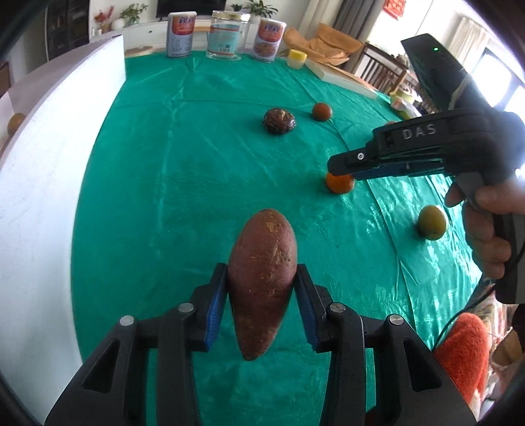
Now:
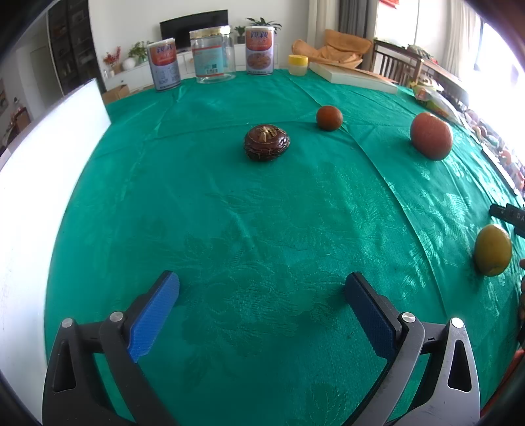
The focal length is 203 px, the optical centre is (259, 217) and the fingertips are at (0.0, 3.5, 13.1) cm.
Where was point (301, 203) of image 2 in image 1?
[304, 165]
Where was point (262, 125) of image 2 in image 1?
[278, 108]
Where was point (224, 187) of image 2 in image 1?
[251, 146]
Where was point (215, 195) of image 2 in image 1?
[246, 150]
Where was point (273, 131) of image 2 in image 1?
[287, 115]
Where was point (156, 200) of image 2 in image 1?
[198, 147]
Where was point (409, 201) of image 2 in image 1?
[371, 178]
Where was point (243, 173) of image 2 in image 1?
[263, 139]
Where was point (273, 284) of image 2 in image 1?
[292, 209]
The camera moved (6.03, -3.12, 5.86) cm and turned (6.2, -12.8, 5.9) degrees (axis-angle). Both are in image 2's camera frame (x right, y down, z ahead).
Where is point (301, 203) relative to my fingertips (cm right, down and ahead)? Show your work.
Match in image 1: (304, 165)
Lens distortion: small
Corrected for the turn = (304, 165) rotated by (-6.2, 12.8, -5.9) degrees = (348, 178)
Disparity in x = 348 - 301 = 47 px
Pixels from centre = 348 - 259 = 89 px
Depth = (focal length · move right - pixels from centre · move ahead) / disparity = (203 · 6.03 - 89 · 5.86) / 47 = (1224.09 - 521.54) / 47 = 702.55 / 47 = 14.9 cm
Right of the camera = (x - centre x) · depth / focal length = (301 - 259) · 14.9 / 203 = 3.1 cm
Down from the camera = (y - centre y) · depth / focal length = (203 - 217) · 14.9 / 203 = -1.0 cm
Offset = (right, down, depth) - fingertips = (3.1, -1.0, 14.9) - (0.0, 3.5, 13.1) = (3.1, -4.5, 1.8) cm
Between the fingers? no
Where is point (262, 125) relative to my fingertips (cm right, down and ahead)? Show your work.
Match in image 1: (278, 108)
Lens distortion: large, but it has little effect on this depth
Corrected for the turn = (278, 108) rotated by (-6.2, 12.8, -5.9) degrees = (313, 128)
Disparity in x = 313 - 262 = 51 px
Pixels from centre = 313 - 259 = 54 px
Depth = (focal length · move right - pixels from centre · move ahead) / disparity = (203 · 6.03 - 54 · 5.86) / 51 = (1224.09 - 316.44) / 51 = 907.65 / 51 = 17.8 cm
Right of the camera ≈ 0.2 cm
Down from the camera ≈ -8.6 cm
Offset = (right, down, depth) - fingertips = (0.2, -8.6, 17.8) - (0.0, 3.5, 13.1) = (0.2, -12.1, 4.7) cm
Between the fingers? no
